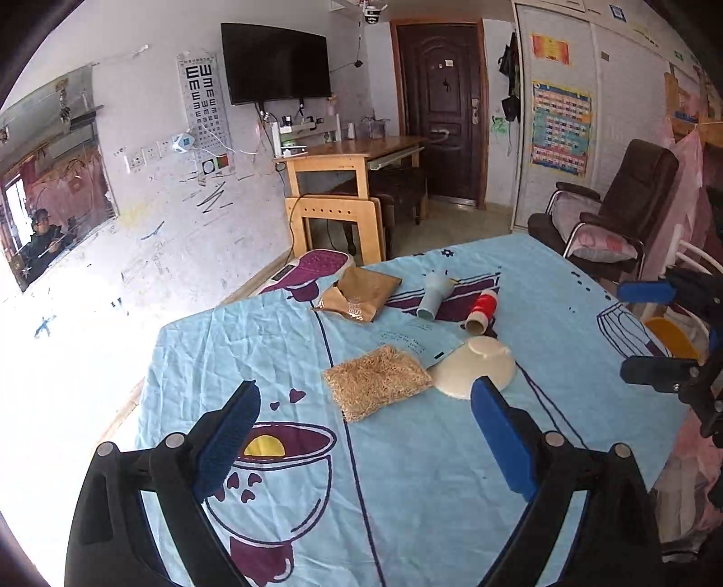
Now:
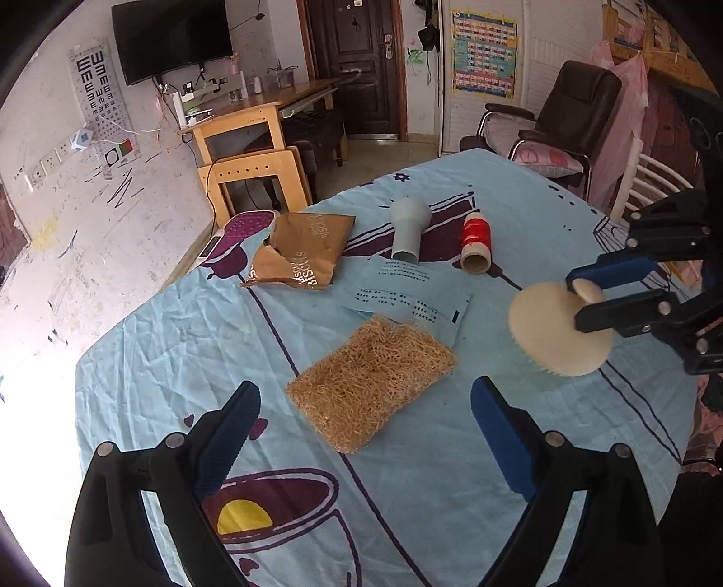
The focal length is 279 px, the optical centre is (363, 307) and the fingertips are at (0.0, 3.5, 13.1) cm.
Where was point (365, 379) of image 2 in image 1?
[371, 375]
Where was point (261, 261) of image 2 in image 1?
[328, 297]
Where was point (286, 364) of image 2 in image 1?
[328, 364]
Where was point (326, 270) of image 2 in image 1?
[370, 312]
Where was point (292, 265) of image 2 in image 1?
[349, 304]
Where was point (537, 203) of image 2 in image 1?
[554, 286]
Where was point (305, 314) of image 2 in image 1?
[349, 337]
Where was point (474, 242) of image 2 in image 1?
[477, 311]
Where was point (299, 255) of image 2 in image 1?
[355, 299]
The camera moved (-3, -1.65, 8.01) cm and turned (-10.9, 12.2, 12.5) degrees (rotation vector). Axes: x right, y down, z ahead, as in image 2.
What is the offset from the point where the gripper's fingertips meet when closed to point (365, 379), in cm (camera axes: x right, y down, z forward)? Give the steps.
In image 1: (371, 375)
Lens distortion: small
Without the rotation = (371, 375) rotated by (10.9, -12.2, -12.5) degrees = (321, 325)
Shift in y = 325 − 379 = -54 px
Pixels from centre = 325 − 307 = 18 px
Depth = (focal length × move down − pixels from centre × move ahead) / shift = (279 × (-1.65) − 18 × 8.01) / (-54) = (-460.35 − 144.18) / (-54) = -604.53 / (-54) = 11.2 cm
Right of the camera = (x − centre x) × depth / focal length = (365 − 363) × 11.2 / 279 = 0.1 cm
Down from the camera = (y − centre y) × depth / focal length = (379 − 307) × 11.2 / 279 = 2.9 cm
Offset = (right, down, depth) − fingertips = (0.1, 2.9, 11.2) − (0.0, 3.5, 13.1) = (0.1, -0.6, -1.9) cm
Between the fingers? maybe
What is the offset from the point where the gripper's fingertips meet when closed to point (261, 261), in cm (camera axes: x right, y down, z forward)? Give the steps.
In image 1: (328, 297)
Lens distortion: small
Without the rotation = (328, 297) rotated by (10.9, -12.2, -12.5) degrees = (256, 256)
Shift in x = 256 − 261 = -5 px, too small to triangulate
Depth ≈ 18.5 cm
Right of the camera ≈ -7.2 cm
Down from the camera ≈ -3.3 cm
Offset = (right, down, depth) − fingertips = (-7.2, -3.3, 18.5) − (0.0, 3.5, 13.1) = (-7.2, -6.8, 5.4) cm
Between the fingers? no
